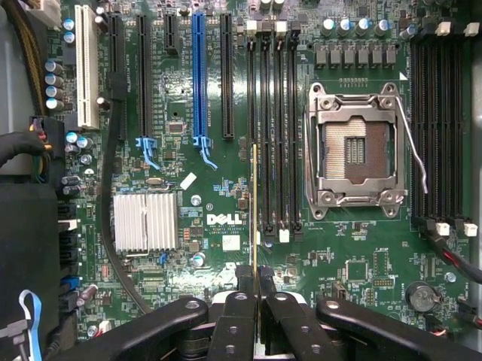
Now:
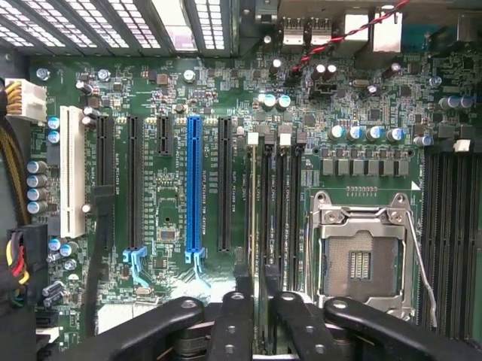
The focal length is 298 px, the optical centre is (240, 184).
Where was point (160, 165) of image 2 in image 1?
[167, 64]
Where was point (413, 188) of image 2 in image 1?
[401, 78]
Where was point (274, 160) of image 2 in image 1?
[272, 56]
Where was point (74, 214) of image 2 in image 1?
[89, 106]
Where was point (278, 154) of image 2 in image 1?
[275, 48]
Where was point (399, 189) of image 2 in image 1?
[388, 80]
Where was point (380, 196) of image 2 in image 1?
[371, 87]
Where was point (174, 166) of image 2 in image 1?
[180, 64]
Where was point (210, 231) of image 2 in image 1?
[215, 124]
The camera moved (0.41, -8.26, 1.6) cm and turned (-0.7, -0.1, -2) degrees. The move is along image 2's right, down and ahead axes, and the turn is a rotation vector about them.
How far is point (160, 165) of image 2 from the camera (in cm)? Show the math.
Same point in image 1: (167, 64)
Lens distortion: small
Without the rotation = (167, 64) rotated by (0.7, 0.1, 2) degrees = (171, 57)
Disparity in y = 57 - 165 = -108 px
Pixels from centre = 57 - 184 = -127 px
Depth = (focal length * move down - pixels from centre * move ahead) / disparity = (298 * (-8.26) - (-127) * 1.6) / (-108) = (-2461.48 - (-203.2)) / (-108) = -2258.28 / (-108) = 20.9 cm
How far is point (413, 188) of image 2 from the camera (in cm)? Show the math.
Same point in image 1: (401, 78)
Lens distortion: small
Without the rotation = (401, 78) rotated by (0.7, 0.1, 2) degrees = (406, 80)
Disparity in y = 80 - 188 = -108 px
Pixels from centre = 80 - 184 = -104 px
Depth = (focal length * move down - pixels from centre * move ahead) / disparity = (298 * (-8.26) - (-104) * 1.6) / (-108) = (-2461.48 - (-166.4)) / (-108) = -2295.08 / (-108) = 21.3 cm
